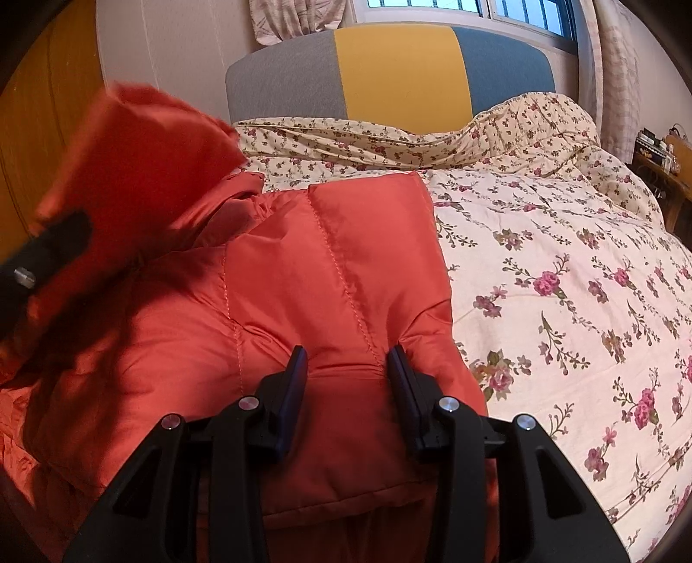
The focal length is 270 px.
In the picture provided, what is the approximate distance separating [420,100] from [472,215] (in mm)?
613

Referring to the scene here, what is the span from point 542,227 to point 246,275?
24.5cm

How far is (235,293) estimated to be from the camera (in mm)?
125

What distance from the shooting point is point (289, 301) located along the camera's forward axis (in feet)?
0.40

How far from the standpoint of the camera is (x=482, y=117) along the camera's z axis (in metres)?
0.56

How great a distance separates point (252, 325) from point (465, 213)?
199 millimetres

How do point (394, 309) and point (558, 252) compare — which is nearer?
point (394, 309)

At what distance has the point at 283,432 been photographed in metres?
0.07

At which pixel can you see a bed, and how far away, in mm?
(561,269), 155 mm

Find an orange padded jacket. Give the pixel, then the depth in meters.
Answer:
(328, 276), 0.123 meters

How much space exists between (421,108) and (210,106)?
3.015 ft

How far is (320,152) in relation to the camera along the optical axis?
684mm

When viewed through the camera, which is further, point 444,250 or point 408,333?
point 444,250

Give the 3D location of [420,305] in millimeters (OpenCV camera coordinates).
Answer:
(34, 7, 119)

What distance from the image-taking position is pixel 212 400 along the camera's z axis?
95 millimetres

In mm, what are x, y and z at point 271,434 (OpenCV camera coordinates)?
(-21, 40, 64)

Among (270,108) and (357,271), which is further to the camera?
(270,108)

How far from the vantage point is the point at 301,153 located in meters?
0.69

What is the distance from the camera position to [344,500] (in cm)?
6.9
